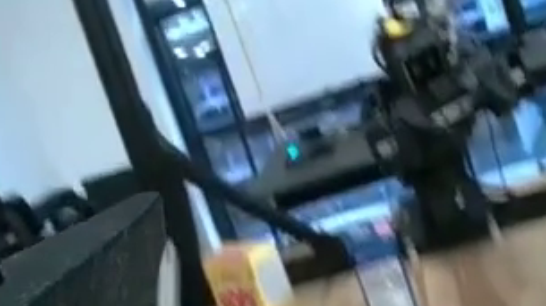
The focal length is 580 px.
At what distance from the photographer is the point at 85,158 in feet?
12.418

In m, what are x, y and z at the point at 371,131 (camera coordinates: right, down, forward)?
(0.102, -0.022, 0.590)

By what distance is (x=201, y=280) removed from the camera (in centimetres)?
82.9

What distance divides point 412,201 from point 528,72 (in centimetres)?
39.3

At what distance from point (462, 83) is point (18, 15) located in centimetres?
343.9

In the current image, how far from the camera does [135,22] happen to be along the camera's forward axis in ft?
12.153

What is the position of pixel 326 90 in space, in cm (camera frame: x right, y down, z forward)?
(34.1, -39.3, 359.3)

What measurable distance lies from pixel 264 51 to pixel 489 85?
10.172 ft

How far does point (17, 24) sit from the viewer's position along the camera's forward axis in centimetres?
348.6

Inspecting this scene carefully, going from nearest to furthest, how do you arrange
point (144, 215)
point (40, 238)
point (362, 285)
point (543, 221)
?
point (144, 215)
point (362, 285)
point (543, 221)
point (40, 238)

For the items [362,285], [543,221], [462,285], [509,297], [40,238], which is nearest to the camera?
[362,285]

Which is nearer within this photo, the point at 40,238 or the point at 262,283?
the point at 262,283

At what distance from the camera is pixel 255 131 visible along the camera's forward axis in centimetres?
374.8

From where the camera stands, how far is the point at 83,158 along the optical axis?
12.402 feet

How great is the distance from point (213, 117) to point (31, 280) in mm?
3737

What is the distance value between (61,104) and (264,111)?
4.077 ft

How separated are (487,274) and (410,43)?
269 mm

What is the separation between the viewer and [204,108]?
3785mm

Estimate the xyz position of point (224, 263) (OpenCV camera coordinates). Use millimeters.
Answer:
(-48, 112, 604)

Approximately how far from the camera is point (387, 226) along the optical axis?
0.524m

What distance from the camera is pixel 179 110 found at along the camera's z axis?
3.817m

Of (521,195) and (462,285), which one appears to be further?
(521,195)

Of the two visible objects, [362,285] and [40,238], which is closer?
[362,285]
